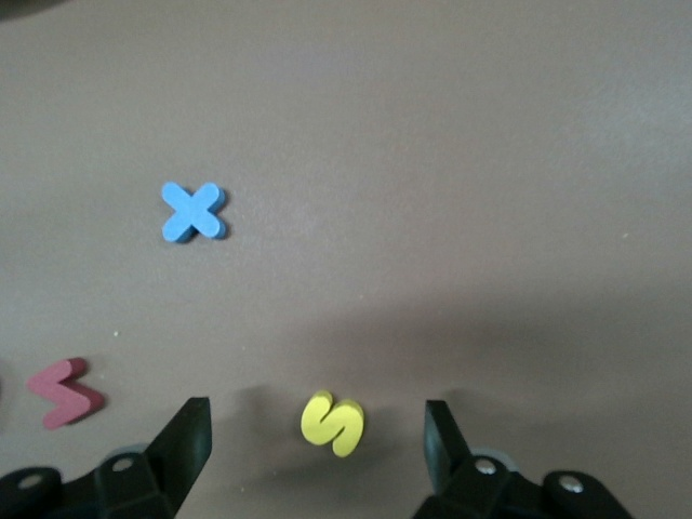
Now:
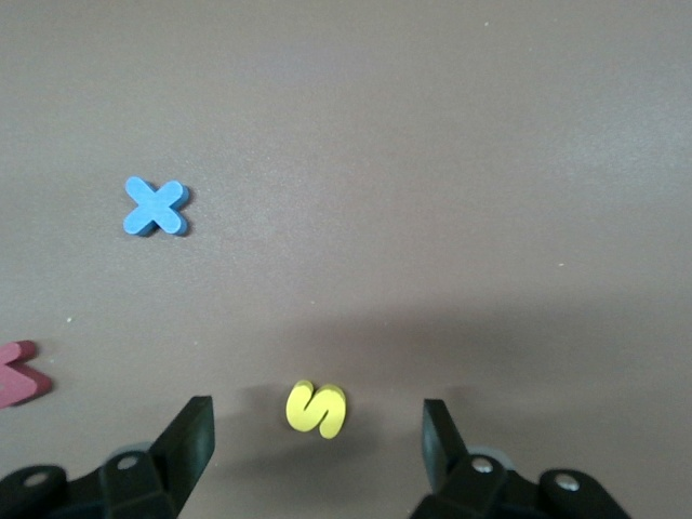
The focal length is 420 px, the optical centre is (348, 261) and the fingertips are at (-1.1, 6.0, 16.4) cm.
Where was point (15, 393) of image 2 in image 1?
[70, 410]
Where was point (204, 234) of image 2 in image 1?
[244, 235]
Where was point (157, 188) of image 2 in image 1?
[193, 192]
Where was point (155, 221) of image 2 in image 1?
[193, 225]
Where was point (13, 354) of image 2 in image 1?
[65, 371]
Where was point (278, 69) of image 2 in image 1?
[305, 60]
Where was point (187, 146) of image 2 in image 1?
[219, 147]
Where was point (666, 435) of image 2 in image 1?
out of view
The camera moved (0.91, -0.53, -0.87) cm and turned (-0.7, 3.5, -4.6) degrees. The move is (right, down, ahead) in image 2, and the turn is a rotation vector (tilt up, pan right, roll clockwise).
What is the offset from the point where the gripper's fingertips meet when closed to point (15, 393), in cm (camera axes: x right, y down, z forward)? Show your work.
Match in image 1: (70, 410)
Lens distortion: small
Corrected for the turn = (70, 410) rotated by (0.7, -3.5, 4.6) degrees = (21, 386)
Shift in y = 386 - 393 = -7 px, too small to triangulate
Depth by eye ≈ 17.3 cm
Right of the camera ≈ -13.9 cm
Down from the camera ≈ 5.5 cm
From the fingertips = (right, down, depth) - fingertips = (-13.9, 5.5, 17.3) - (-1.1, 6.0, 16.4) = (-12.8, -0.5, 0.9) cm
Between the fingers? no
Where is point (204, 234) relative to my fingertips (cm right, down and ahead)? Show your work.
Match in image 1: (244, 235)
Lens distortion: small
Corrected for the turn = (244, 235) rotated by (0.7, -3.5, 4.6) degrees = (219, 220)
Shift in x = 219 - 204 = 15 px
Pixels from centre = 219 - 348 = -129 px
Depth = (focal length * move right - pixels from centre * move ahead) / shift = (420 * 0.91 - (-129) * (-0.87)) / 15 = (382.2 - 112.23) / 15 = 269.97 / 15 = 18.0 cm
Right of the camera = (x - centre x) * depth / focal length = (204 - 348) * 18.0 / 420 = -6.2 cm
Down from the camera = (y - centre y) * depth / focal length = (234 - 261) * 18.0 / 420 = -1.2 cm
From the fingertips = (right, down, depth) - fingertips = (-6.2, -1.2, 18.0) - (-1.1, 6.0, 16.4) = (-5.1, -7.2, 1.6) cm
Between the fingers? no
